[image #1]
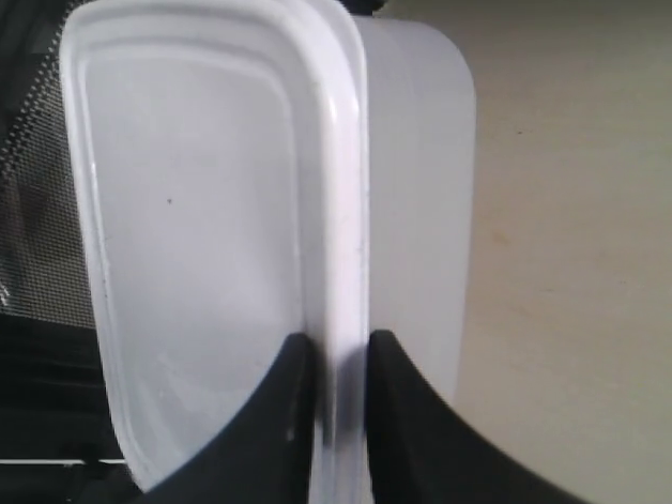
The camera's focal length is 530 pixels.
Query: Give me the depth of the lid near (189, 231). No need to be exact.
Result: around 15 cm
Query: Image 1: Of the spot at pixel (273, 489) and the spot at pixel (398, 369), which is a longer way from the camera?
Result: the spot at pixel (398, 369)
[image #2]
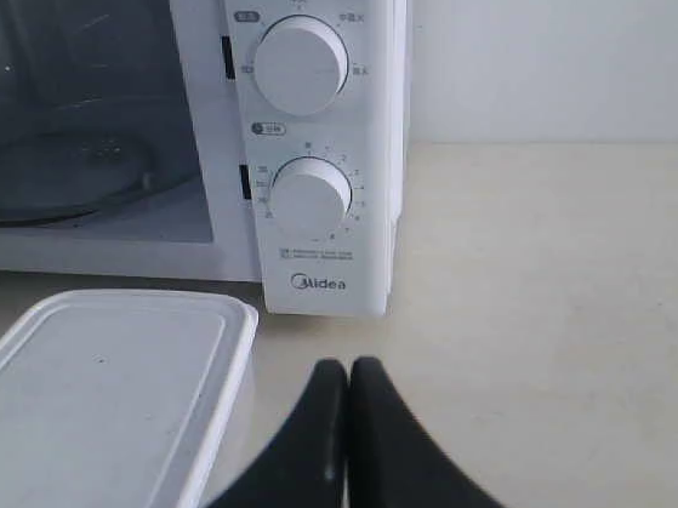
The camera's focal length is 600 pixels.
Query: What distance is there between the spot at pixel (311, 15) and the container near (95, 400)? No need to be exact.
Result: around 21 cm
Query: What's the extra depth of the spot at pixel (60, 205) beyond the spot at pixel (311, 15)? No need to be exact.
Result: around 18 cm
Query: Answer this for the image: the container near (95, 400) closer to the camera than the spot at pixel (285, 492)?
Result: no
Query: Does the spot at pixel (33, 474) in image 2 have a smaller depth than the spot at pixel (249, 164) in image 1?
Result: no
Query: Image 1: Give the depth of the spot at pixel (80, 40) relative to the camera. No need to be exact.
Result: around 16 cm
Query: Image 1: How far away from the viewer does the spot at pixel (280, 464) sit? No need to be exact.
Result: around 7 cm
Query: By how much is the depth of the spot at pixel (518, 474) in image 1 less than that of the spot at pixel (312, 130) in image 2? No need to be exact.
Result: 25 cm
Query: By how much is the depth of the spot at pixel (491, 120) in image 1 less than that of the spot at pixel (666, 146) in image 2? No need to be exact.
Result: 33 cm
